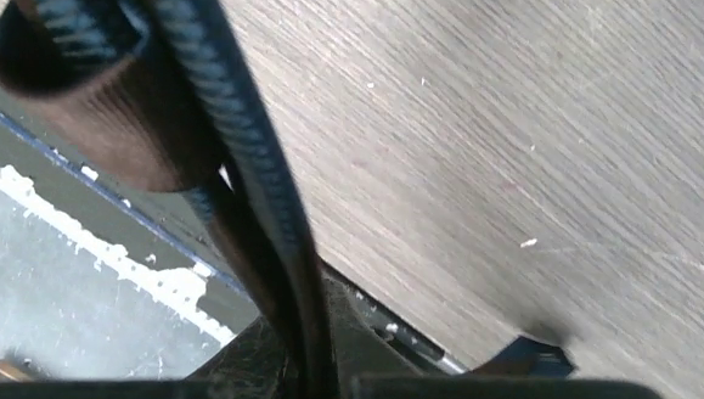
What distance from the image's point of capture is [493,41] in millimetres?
216

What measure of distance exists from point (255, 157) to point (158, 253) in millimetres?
311

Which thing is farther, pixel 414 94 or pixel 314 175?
pixel 314 175

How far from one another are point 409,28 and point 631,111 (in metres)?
0.095

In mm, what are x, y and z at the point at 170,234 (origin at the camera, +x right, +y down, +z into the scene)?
(-120, 23, 340)

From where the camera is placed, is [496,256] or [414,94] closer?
[414,94]

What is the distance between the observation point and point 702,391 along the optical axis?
0.295 metres

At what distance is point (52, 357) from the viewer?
49.4cm

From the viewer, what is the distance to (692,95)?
208mm

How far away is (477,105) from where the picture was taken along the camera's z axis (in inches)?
9.20

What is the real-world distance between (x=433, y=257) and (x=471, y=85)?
0.101 metres

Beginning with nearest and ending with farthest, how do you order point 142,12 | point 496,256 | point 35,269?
1. point 142,12
2. point 496,256
3. point 35,269

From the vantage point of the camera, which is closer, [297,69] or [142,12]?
[142,12]

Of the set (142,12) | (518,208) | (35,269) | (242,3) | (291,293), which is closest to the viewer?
(142,12)

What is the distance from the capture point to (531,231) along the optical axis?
26.4 centimetres

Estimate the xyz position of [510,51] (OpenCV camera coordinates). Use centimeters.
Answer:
(6.3, -5.9, 21.7)

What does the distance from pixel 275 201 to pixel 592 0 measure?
0.579 feet

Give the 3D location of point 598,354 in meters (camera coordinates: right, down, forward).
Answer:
(0.139, 0.088, 0.300)

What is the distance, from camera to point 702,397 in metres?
0.297

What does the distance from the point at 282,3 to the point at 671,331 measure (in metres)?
0.252

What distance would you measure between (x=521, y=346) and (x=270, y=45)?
0.216m

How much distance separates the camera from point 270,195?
0.070 m

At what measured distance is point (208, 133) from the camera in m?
0.065
